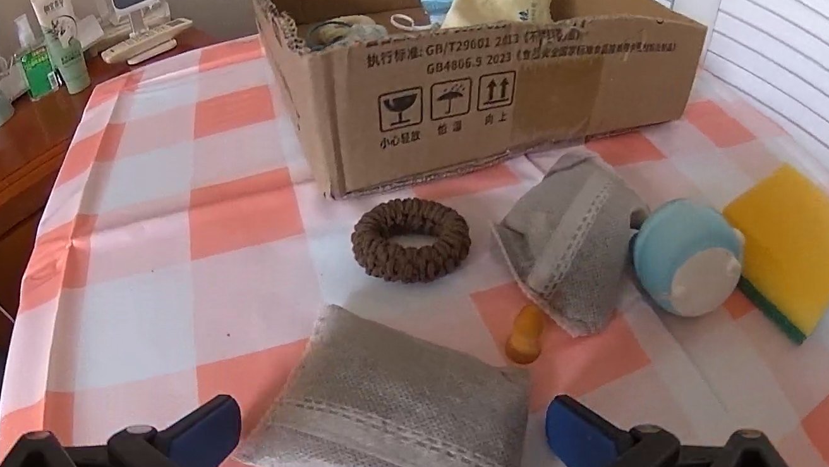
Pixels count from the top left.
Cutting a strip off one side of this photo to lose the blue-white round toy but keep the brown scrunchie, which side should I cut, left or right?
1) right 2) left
1)
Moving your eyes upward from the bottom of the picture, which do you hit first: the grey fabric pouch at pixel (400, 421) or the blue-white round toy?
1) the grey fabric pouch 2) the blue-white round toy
1)
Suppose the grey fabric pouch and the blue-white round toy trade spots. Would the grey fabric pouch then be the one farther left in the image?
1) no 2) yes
1)
